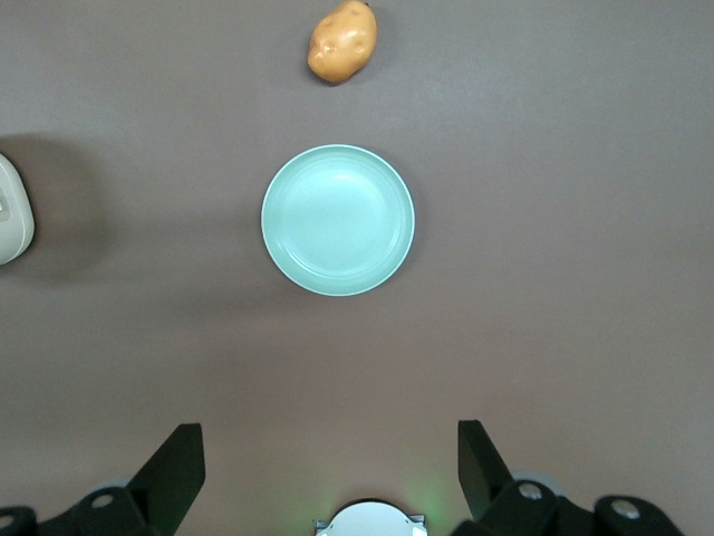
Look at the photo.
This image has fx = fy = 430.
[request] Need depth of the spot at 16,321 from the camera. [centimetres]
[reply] 61.1 cm
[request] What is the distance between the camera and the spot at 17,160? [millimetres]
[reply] 551 mm
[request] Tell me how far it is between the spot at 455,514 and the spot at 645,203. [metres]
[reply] 0.565 m
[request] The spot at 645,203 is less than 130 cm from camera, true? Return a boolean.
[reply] true
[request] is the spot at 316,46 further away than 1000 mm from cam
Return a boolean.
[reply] false
